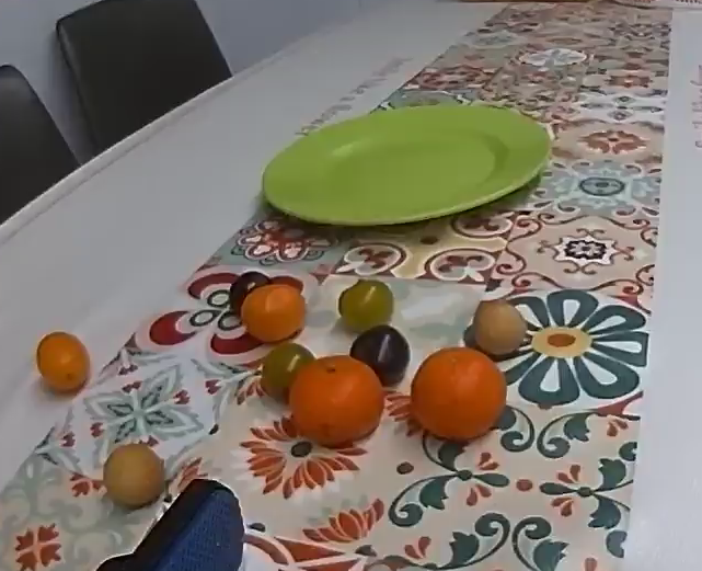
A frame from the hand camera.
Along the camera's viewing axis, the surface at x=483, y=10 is 1089 mm out.
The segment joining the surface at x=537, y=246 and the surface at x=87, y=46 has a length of 1078 mm.
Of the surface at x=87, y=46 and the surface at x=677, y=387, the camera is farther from the surface at x=87, y=46.
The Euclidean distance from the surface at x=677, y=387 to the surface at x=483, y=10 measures 970 mm.
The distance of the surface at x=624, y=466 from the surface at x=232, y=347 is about 216 mm.
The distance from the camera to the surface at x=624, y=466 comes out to 248 mm.
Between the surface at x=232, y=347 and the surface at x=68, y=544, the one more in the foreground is the surface at x=68, y=544.
